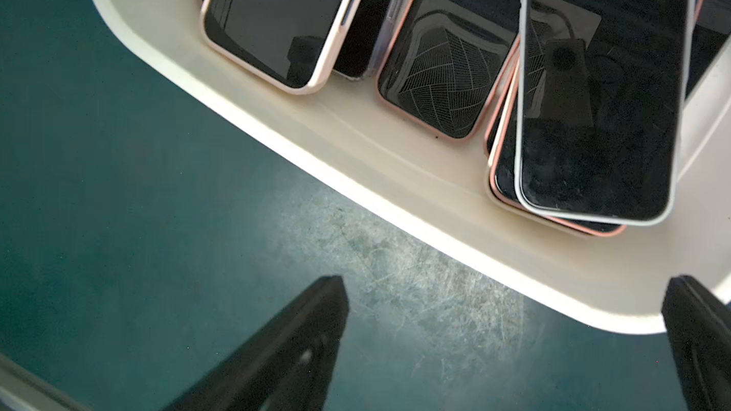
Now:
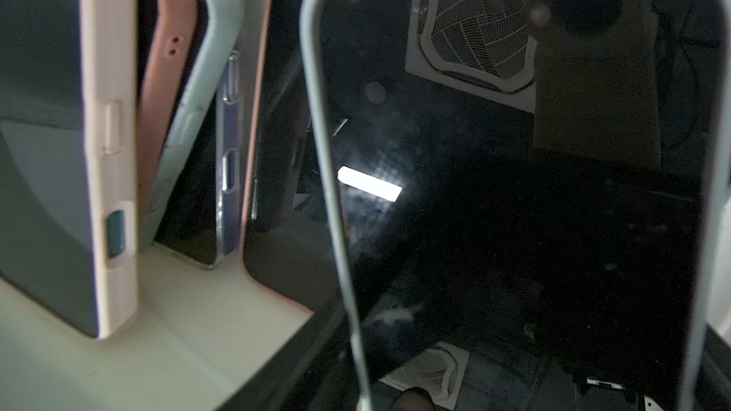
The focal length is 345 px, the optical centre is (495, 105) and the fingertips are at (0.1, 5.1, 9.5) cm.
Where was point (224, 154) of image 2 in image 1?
out of view
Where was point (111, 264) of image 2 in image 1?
[339, 28]
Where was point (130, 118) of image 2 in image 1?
out of view
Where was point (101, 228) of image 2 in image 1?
out of view
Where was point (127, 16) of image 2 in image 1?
out of view
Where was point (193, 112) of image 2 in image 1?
out of view
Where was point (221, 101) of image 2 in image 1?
out of view
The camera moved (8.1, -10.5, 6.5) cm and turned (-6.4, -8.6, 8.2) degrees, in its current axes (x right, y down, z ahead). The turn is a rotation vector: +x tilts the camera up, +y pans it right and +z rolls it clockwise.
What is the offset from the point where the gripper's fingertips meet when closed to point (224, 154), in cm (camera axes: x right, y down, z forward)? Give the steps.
In image 1: out of view, so can't triangulate
Estimated depth ≈ 15.1 cm
Right of the camera = (x − centre x) × depth ÷ focal length = (224 − 495) × 15.1 ÷ 345 = -11.9 cm
Down from the camera = (y − centre y) × depth ÷ focal length = (154 − 105) × 15.1 ÷ 345 = 2.1 cm
Offset = (right, down, depth) − fingertips = (-11.9, 2.1, 15.1) − (0.1, 5.1, 9.5) = (-12.0, -3.0, 5.6) cm
Is that point where the fingertips would close? no
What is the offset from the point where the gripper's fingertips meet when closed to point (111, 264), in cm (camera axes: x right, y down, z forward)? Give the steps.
In image 1: (339, 28)
Lens distortion: small
Corrected for the turn = (339, 28) rotated by (6.4, 8.6, -8.2) degrees = (383, 11)
Disparity in x = 383 − 111 = 272 px
Pixels from centre = 383 − 495 = -112 px
Depth = (focal length × move right − pixels from centre × move ahead) ÷ disparity = (345 × 8.1 − (-112) × 6.5) ÷ 272 = (2794.5 − (-728)) ÷ 272 = 3522.5 ÷ 272 = 13.0 cm
Right of the camera ≈ -14.5 cm
Down from the camera ≈ 5.6 cm
Offset = (right, down, depth) − fingertips = (-14.5, 5.6, 13.0) − (0.1, 5.1, 9.5) = (-14.6, 0.5, 3.5) cm
Is that point where the fingertips would close? no
